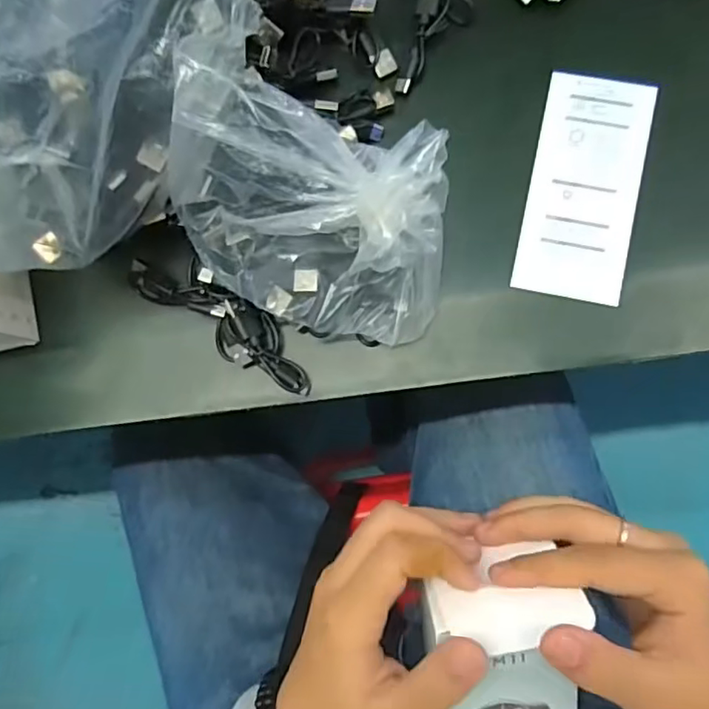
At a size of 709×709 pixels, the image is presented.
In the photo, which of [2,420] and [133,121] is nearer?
[133,121]

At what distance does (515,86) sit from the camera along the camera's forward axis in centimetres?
32.2

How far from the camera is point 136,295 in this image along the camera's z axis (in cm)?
32.4

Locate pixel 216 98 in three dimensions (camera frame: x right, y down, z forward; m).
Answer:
(-0.063, -0.117, 0.269)

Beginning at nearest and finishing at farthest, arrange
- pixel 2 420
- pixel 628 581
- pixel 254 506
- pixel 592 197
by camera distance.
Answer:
pixel 628 581
pixel 592 197
pixel 2 420
pixel 254 506

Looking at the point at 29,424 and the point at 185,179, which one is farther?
the point at 29,424

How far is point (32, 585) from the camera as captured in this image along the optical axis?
108.6cm

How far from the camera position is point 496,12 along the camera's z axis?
32.3 centimetres

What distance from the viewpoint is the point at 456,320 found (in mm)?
309

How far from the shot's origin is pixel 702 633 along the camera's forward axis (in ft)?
0.75

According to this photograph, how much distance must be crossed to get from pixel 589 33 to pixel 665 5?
43 mm

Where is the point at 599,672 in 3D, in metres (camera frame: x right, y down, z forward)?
(0.090, 0.117, 0.216)

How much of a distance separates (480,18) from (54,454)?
1020mm

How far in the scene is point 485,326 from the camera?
308 mm

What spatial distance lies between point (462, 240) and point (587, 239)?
0.211 feet

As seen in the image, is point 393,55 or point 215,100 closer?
point 215,100

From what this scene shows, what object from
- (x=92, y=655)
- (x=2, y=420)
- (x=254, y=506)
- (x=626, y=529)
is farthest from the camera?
(x=92, y=655)

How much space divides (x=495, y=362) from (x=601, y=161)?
12.1cm

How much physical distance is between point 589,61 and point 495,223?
0.335 feet

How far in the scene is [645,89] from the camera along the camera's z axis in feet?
1.03

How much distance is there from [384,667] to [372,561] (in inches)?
1.84

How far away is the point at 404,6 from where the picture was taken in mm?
325

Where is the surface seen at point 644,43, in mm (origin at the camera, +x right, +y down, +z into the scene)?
(155, -167, 316)
